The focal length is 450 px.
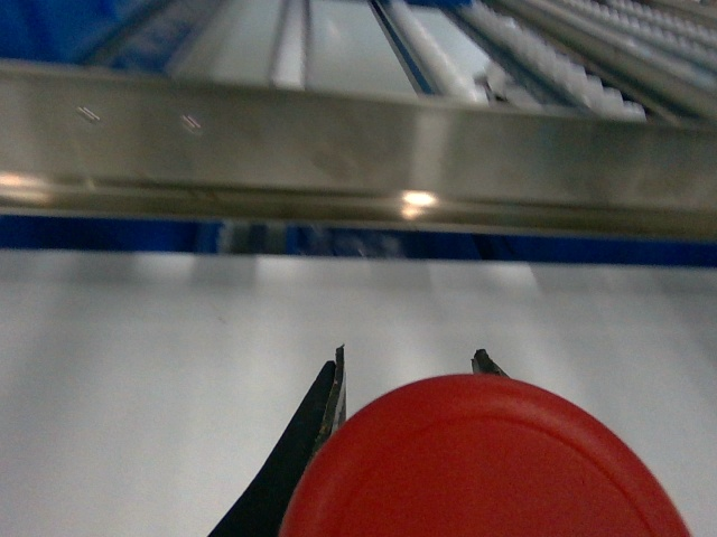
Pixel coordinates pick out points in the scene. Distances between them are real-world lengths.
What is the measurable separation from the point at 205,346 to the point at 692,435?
15.46 inches

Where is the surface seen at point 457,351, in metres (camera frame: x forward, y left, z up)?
(0.379, -0.074, -0.061)

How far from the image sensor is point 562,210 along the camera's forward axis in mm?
346

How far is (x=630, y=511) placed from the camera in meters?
0.056

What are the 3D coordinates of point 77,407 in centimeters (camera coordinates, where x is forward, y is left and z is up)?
(31.1, 20.1, -9.0)

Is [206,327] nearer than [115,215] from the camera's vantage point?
No

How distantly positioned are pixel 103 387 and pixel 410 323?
0.238 meters

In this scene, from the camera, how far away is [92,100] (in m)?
0.258

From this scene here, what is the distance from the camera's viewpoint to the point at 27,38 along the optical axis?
28.5 centimetres

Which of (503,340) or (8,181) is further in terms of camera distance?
(503,340)

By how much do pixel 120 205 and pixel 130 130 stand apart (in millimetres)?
57

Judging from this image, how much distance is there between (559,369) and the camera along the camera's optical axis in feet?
1.249

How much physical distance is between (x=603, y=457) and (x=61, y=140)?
1.049 ft

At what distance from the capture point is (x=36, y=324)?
34.6 centimetres

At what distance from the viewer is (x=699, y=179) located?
34.1 centimetres

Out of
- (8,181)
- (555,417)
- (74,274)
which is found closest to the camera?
(555,417)

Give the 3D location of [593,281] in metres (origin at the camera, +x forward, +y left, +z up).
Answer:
(0.451, -0.224, -0.003)

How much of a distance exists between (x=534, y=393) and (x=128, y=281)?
389 mm

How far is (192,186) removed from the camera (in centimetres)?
30.1

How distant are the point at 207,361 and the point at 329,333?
0.317ft

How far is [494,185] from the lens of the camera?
0.327 m

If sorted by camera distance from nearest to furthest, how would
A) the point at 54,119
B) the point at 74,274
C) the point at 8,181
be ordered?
1. the point at 54,119
2. the point at 8,181
3. the point at 74,274

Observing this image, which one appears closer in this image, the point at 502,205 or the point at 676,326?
the point at 502,205
